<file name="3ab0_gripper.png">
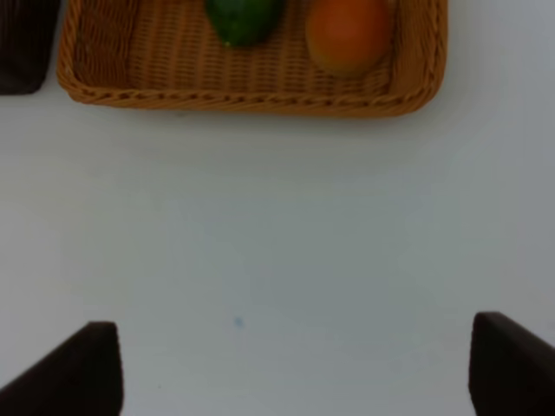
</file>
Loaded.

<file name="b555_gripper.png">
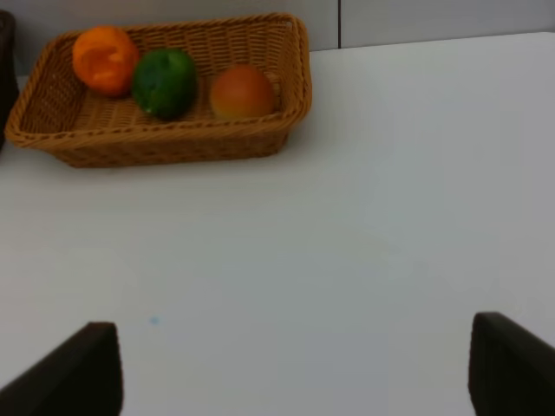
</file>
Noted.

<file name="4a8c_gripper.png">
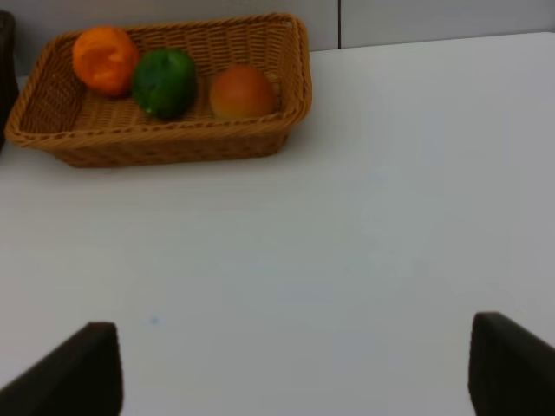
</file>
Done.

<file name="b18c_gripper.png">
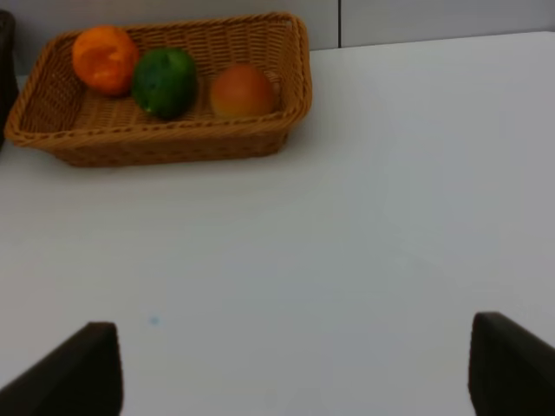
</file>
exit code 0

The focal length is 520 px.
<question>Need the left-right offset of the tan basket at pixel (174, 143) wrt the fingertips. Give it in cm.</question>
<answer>Left 10.0 centimeters.</answer>
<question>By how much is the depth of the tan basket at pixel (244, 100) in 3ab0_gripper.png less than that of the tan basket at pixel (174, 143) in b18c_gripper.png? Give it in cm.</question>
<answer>11.1 centimeters.</answer>
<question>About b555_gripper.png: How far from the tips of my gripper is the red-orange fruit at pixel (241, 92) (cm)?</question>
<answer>43.1 centimeters.</answer>
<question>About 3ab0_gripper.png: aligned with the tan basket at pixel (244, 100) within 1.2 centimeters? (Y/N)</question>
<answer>N.</answer>
